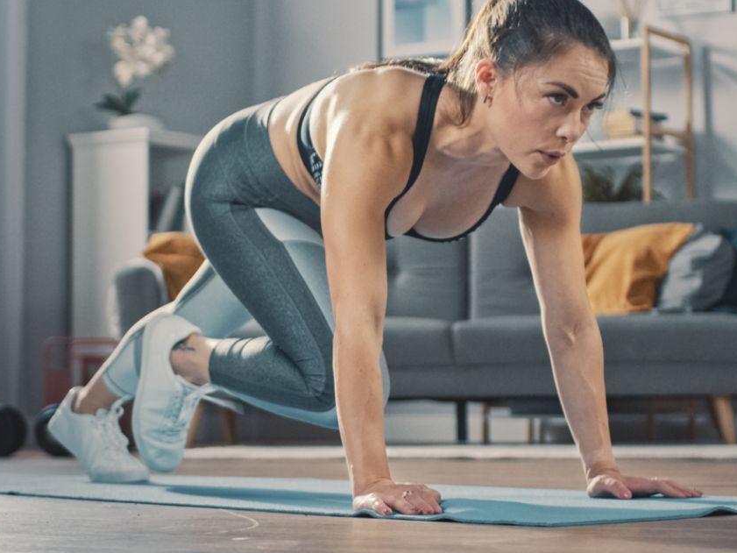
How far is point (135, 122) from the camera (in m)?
5.45
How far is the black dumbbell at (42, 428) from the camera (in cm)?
410.9
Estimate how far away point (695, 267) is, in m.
4.39
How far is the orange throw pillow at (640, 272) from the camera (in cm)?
448.0
